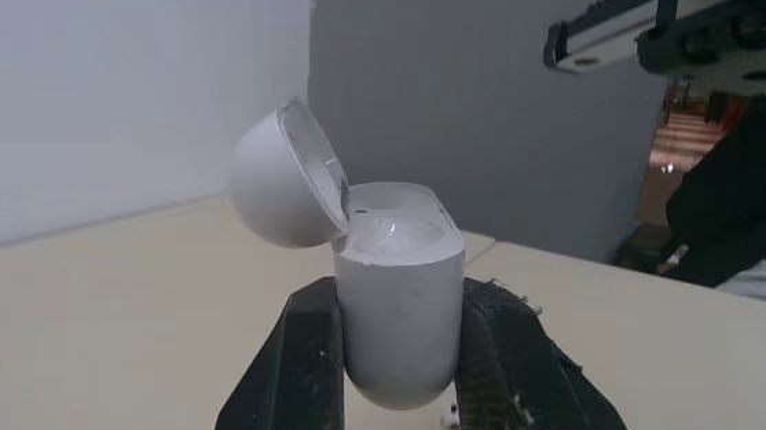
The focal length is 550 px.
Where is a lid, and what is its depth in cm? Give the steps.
Position in the image: (289, 187)
Opposite edges: (254, 127), (321, 244)
Size in pixels = sqrt((321 - 254)**2 + (244 - 127)**2) = 135 px
Real size ~ 2.0 cm
Distance = focal length * real size / size in pixels = 550 * 2.0 / 135 = 8.1 cm
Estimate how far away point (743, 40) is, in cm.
9.5
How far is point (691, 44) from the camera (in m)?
0.102
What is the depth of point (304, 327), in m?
0.075
